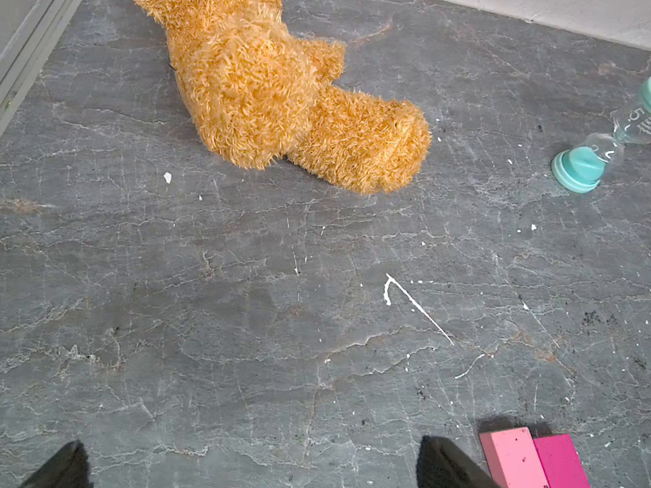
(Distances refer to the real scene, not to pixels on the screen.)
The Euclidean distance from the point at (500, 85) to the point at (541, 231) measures 171mm.
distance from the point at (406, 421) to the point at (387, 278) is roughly 101mm
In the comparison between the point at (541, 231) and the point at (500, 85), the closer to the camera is the point at (541, 231).
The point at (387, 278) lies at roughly 327mm from the camera.
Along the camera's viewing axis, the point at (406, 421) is 283mm out.
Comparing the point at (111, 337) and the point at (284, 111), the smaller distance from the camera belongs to the point at (284, 111).
